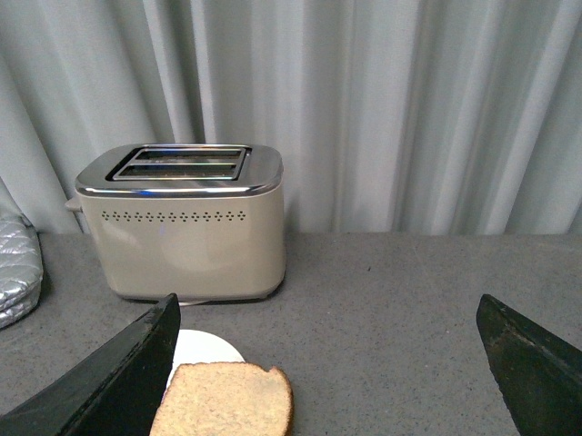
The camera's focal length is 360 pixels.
A vertical line starts at the photo's centre and slides sideways. To cross the toaster before reaching a side edge, which way should it slide, right or left?
(A) left (B) right
(A) left

If the gripper must avoid moving toward the toaster, should it shift left or right in the camera image?
(A) left (B) right
(B) right

When adding a border on one side to centre the plate located at 196,347, which side gets the border, right or left?
(A) left (B) right
(A) left

